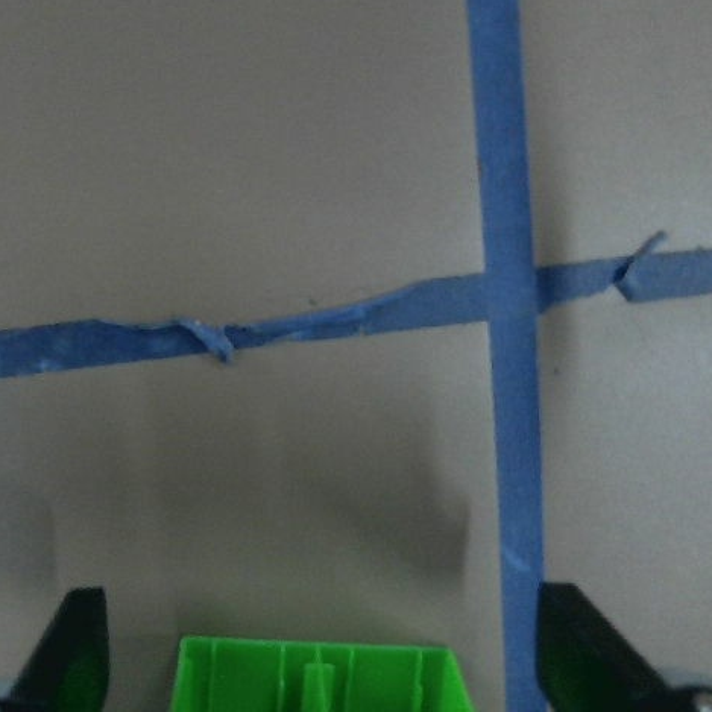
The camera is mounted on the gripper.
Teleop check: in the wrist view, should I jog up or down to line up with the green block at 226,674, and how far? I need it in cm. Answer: down: 1.4
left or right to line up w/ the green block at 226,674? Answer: left
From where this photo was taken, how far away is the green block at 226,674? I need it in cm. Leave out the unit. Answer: 15.7
